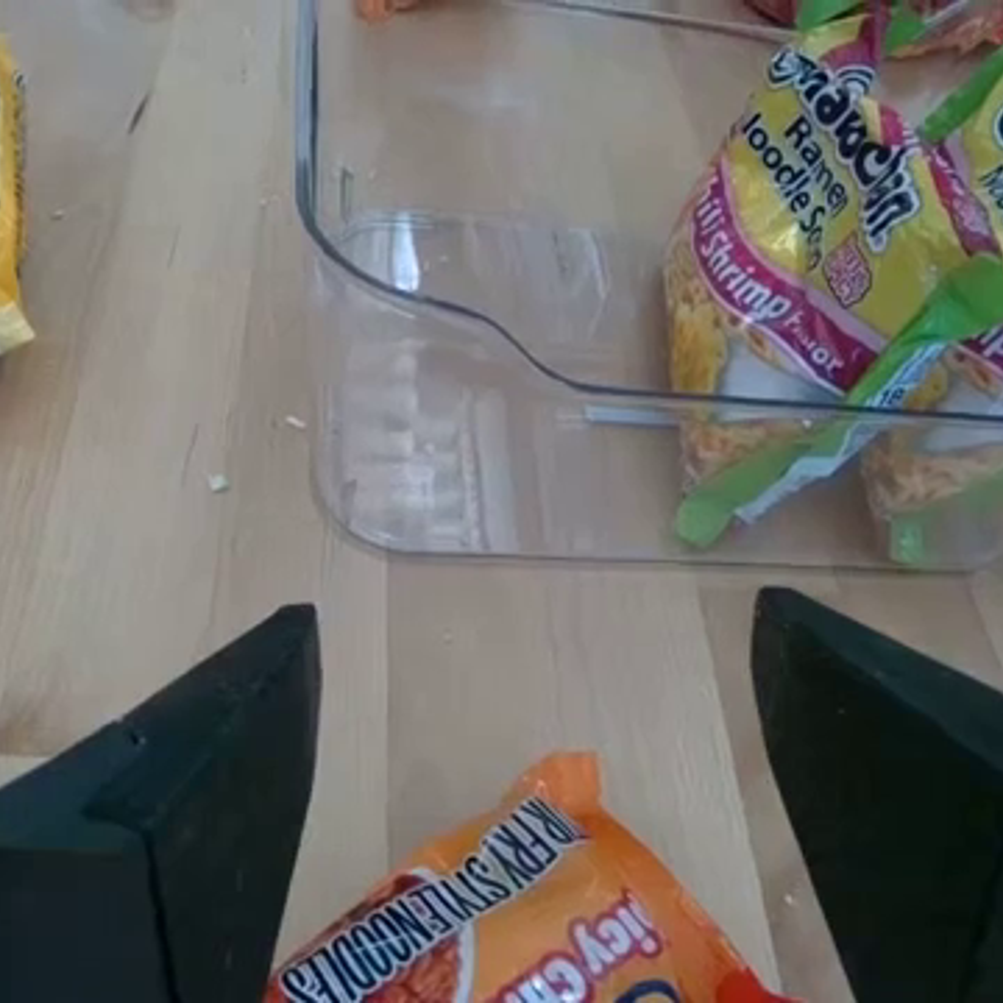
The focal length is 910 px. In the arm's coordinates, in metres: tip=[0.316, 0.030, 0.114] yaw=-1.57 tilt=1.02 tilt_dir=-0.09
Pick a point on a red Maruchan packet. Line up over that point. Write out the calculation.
Red Maruchan packet: pixel (530, 915)
Spot straight below the gripper: (417, 875)
Error right in the picture ≈ 0.021 m
Error up in the picture ≈ -0.009 m
Picture right, in the arm's axes = (cos(yaw), sin(yaw)) = (cos(-1.57), sin(-1.57)) = (0.001, -1.000)
Picture up, in the arm's axes = (-sin(yaw), cos(yaw)) = (1.000, 0.001)
Move = error right * picture right + error up * picture up = 0.021 * (0.001, -1.000) + (-0.009) * (1.000, 0.001) = (-0.009, -0.021) m
New position = tip + move = (0.316, 0.030) + (-0.009, -0.021) = (0.307, 0.009) m
Distance to move = sqrt((-0.009)^2 + (-0.021)^2) = 0.023 m
Lined up to begin with (within 0.02 m)? 0.023 >= 0.02, so no
